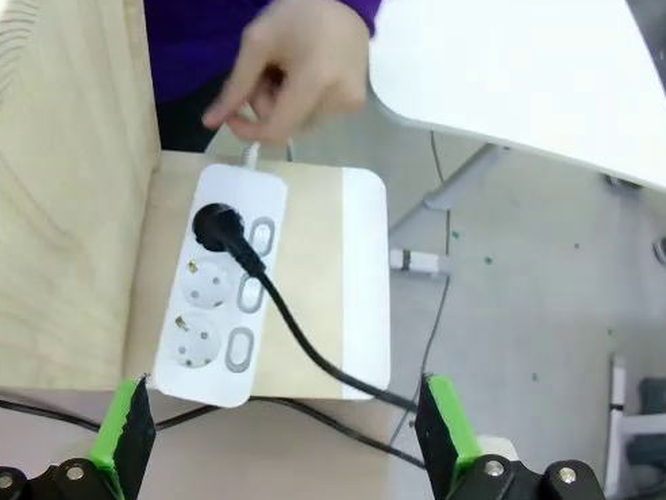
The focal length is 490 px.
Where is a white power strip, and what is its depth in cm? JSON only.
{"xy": [224, 326], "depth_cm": 32.6}
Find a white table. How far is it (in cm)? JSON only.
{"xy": [515, 41], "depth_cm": 61.4}
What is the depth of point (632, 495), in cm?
129.5
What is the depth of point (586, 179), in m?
1.670
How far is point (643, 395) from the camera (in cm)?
141.4
